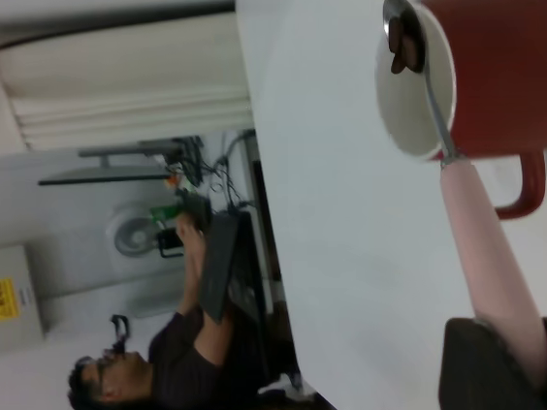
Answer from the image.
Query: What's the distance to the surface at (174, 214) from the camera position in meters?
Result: ~2.44 m
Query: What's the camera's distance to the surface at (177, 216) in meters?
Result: ~2.26 m
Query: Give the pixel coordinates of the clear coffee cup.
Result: Clear coffee cup not visible
